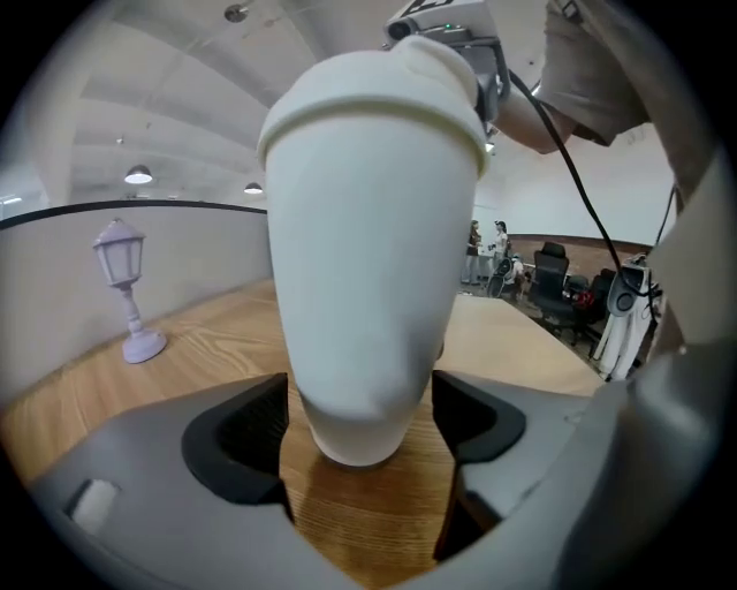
Depth check: which is nearer the camera, point (511, 193) or point (211, 233)?
A: point (511, 193) B: point (211, 233)

B

What is the distance between the camera and point (466, 328)?
A: 157 mm B: 286 mm

B

How far off is point (504, 378) from whoever took this picture?
A: 362 mm B: 793 mm C: 1737 mm D: 165 mm

D

what is distance of point (509, 218) to the camera
A: 7296 mm B: 1713 mm C: 15057 mm D: 3535 mm

D

For this photo, is point (245, 154) or point (205, 332) closer to the camera?
A: point (205, 332) B: point (245, 154)

A

What distance is there between point (211, 233) and point (245, 154)?
A: 12102 mm B: 1318 mm C: 2759 mm D: 5779 mm

D

Between point (205, 332) and point (504, 378), how far is it?
A: 62 mm B: 230 mm C: 442 mm D: 119 mm

C

